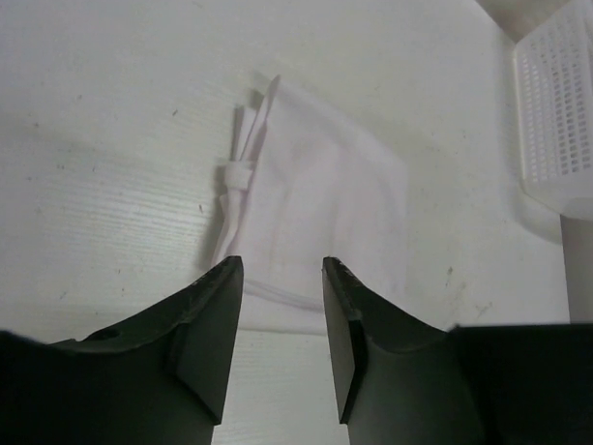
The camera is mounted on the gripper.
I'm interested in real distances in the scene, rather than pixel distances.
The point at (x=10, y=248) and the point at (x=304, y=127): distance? approx. 20.3 centimeters
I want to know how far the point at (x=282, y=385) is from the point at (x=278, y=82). approx. 22.1 centimeters
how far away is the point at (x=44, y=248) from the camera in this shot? approx. 19.0 centimeters
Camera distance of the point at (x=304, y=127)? approx. 29.2 centimeters
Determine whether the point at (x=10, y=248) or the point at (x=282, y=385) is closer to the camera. the point at (x=10, y=248)
